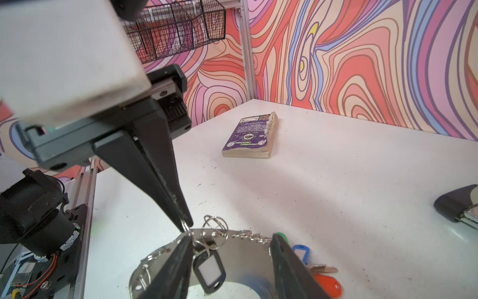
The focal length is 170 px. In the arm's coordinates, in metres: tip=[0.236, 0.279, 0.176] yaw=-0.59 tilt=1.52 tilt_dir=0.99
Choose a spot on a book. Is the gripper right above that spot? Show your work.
Book: at (249, 142)
Going straight down, the gripper lands: below the picture
Error right in the picture ≈ 0.035 m
Error up in the picture ≈ 0.343 m
Picture right, in the arm's axes = (cos(yaw), sin(yaw)) = (cos(-0.59), sin(-0.59)) = (0.831, -0.556)
Picture up, in the arm's axes = (-sin(yaw), cos(yaw)) = (0.556, 0.831)
Move = error right * picture right + error up * picture up = 0.035 * (0.831, -0.556) + 0.343 * (0.556, 0.831) = (0.220, 0.266) m
Goal = tip + move = (0.236, 0.279) + (0.220, 0.266) = (0.456, 0.545) m
Distance to move = sqrt(0.220^2 + 0.266^2) = 0.345 m
Lined up (within 0.02 m)? 0.345 >= 0.02, so no
